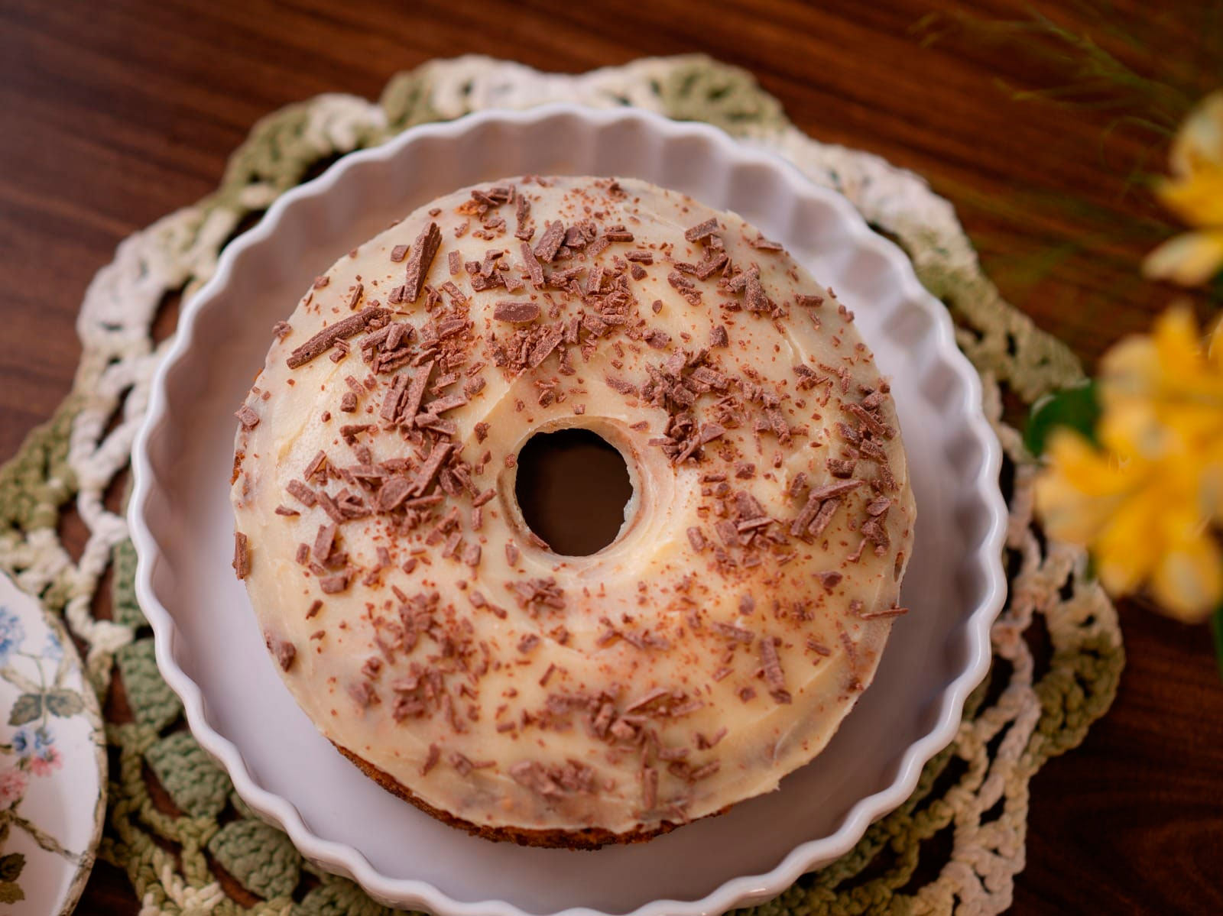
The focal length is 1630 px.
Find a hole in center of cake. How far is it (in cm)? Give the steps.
Pixel: (572, 490)
Opposite edges: (554, 432), (593, 553)
Size in the image = sqrt((593 - 554)^2 + (553 - 432)^2) = 127 px
Real size: about 4.2 cm
Distance from the camera = focal length * real size / size in the image = 1630 * 4.2 / 127 = 53.9 cm
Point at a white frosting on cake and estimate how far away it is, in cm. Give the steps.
Pixel: (619, 619)
Opposite edges: (238, 438), (898, 580)
Size in the image = sqrt((898 - 238)^2 + (580 - 438)^2) = 675 px
Real size: about 20.4 cm
Distance from the camera = focal length * real size / size in the image = 1630 * 20.4 / 675 = 49.3 cm
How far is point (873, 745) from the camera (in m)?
0.53
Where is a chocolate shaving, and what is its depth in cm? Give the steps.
Pixel: (335, 335)
Opposite edges: (287, 362), (385, 309)
Size in the image = sqrt((385 - 287)^2 + (362 - 309)^2) = 111 px
Real size: about 3.5 cm
Distance from the camera = focal length * real size / size in the image = 1630 * 3.5 / 111 = 51.4 cm
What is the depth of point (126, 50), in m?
0.62
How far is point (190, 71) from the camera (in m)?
0.62
